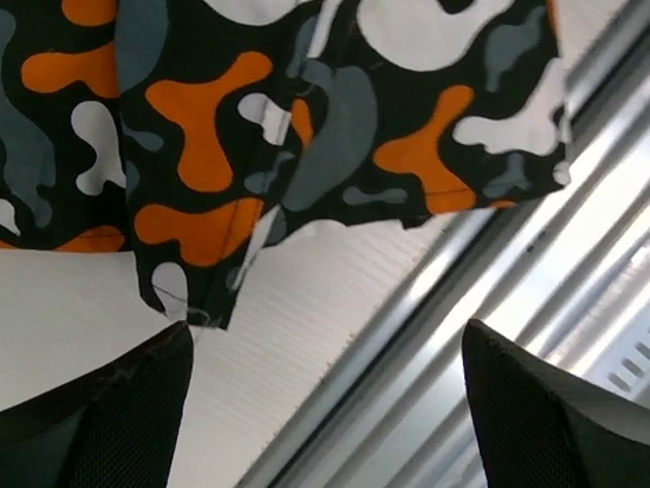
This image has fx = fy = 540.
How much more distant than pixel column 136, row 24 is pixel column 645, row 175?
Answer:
Along the optical axis, pixel column 645, row 175 is offset behind pixel column 136, row 24 by 3.3 inches.
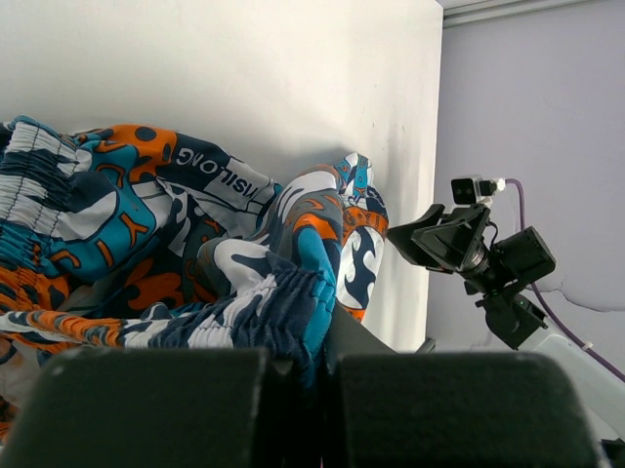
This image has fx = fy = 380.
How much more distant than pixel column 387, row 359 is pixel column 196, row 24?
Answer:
Along the optical axis, pixel column 196, row 24 is offset behind pixel column 387, row 359 by 10.0 inches.
